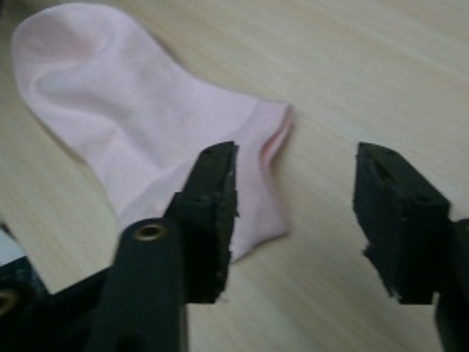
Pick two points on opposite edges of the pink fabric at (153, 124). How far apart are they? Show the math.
Physical size ~ 7.6 cm
Edge pixels: (110, 203), (183, 72)
Size in the image = sqrt((183 - 110)**2 + (203 - 72)**2) = 150 px
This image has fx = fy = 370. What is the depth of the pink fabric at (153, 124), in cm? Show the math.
Distance = focal length * physical size / size in the image = 370 * 7.6 / 150 = 18.7 cm
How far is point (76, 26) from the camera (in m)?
0.200
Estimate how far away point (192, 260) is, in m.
0.076
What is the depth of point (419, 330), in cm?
12.7
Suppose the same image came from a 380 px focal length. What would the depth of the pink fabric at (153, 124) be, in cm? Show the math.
Distance = focal length * physical size / size in the image = 380 * 7.6 / 150 = 19.3 cm
